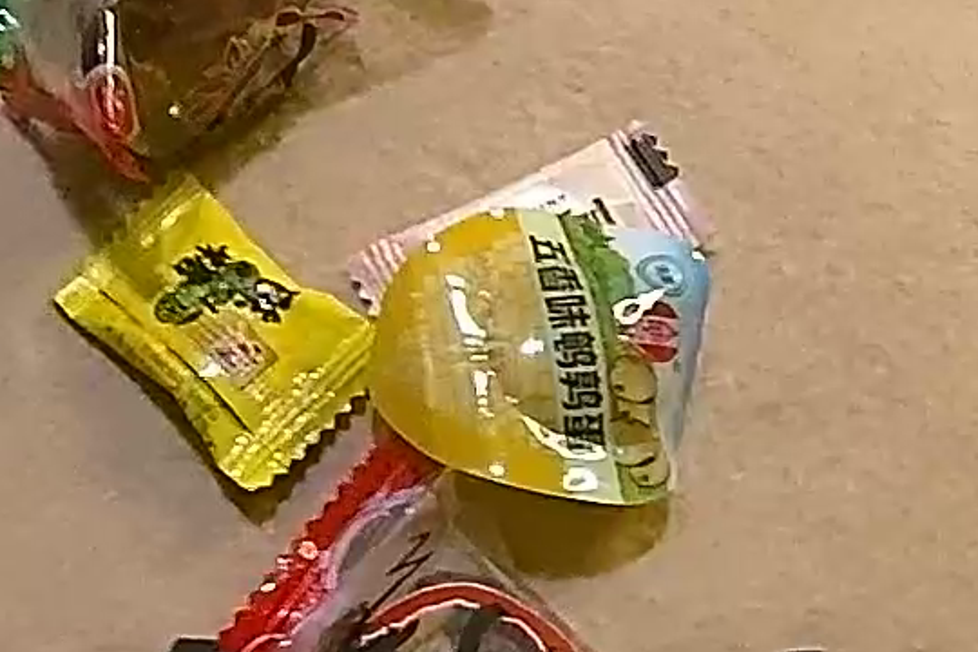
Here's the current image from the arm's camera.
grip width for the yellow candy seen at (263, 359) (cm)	2.2
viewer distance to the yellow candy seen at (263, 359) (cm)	14.3
